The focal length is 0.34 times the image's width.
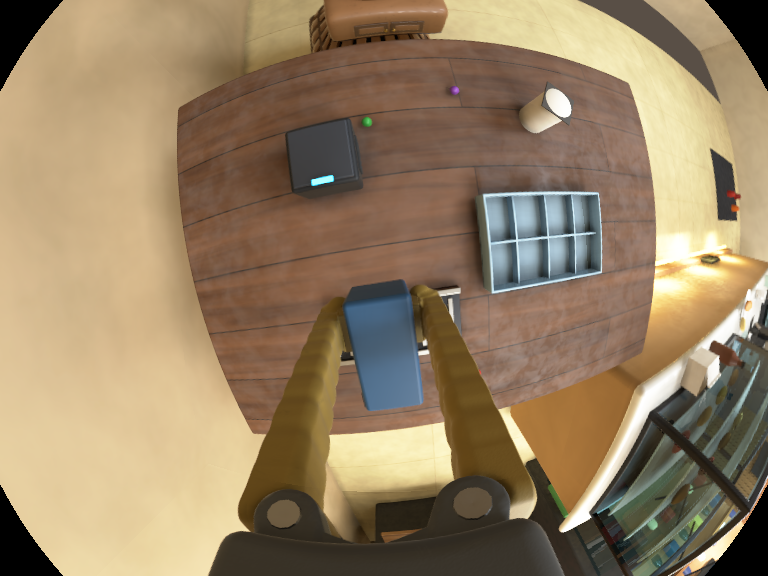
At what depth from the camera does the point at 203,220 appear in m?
0.425

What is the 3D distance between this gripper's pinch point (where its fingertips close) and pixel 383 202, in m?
0.257

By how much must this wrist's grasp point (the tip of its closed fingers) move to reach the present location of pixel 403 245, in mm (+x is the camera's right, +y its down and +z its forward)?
(36, -97, 211)

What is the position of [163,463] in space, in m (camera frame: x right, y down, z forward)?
(-0.595, 0.474, 0.402)

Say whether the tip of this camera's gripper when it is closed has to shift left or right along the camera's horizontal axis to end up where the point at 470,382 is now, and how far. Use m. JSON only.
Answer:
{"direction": "right", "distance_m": 0.037}

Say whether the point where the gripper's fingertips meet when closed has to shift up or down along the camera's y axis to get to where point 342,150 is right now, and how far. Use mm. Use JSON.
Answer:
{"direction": "up", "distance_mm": 211}

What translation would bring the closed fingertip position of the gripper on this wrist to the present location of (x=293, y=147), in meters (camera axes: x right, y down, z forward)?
(-0.125, -0.221, 0.081)

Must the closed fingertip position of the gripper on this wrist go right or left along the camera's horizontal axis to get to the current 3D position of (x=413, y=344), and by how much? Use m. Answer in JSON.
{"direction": "right", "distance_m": 0.024}

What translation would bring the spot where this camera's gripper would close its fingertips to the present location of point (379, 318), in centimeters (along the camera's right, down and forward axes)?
(-0.1, -0.2, -4.9)

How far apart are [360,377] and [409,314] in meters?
0.064

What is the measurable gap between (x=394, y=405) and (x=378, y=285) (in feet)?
0.336

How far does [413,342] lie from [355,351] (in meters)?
0.044

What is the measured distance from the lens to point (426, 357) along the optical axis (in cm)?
49.5

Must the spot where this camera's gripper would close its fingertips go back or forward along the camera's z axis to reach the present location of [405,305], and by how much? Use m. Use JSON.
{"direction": "back", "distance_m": 0.051}

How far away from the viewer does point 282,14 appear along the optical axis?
90.5 centimetres

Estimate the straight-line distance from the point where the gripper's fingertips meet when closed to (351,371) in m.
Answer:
0.311

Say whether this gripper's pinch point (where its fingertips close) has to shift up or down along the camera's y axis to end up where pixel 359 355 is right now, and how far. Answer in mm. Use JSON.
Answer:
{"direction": "down", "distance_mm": 27}

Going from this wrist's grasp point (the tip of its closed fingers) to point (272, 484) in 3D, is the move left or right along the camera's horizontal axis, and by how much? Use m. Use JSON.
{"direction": "left", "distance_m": 0.030}

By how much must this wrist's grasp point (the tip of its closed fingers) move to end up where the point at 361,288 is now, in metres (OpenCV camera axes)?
(-0.017, -0.023, -0.015)

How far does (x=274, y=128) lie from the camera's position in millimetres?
388
